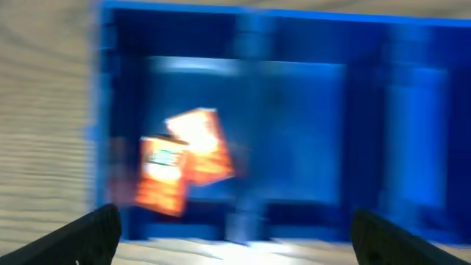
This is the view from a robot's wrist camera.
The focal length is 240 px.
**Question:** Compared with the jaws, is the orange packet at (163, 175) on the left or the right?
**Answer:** left

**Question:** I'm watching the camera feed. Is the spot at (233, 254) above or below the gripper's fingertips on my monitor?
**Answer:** below

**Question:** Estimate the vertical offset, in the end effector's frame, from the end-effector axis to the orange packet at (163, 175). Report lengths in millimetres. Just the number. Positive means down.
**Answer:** 44

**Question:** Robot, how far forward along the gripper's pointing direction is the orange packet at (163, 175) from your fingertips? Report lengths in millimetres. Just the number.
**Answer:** 85

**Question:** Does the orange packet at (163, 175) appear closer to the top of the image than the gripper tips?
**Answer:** yes

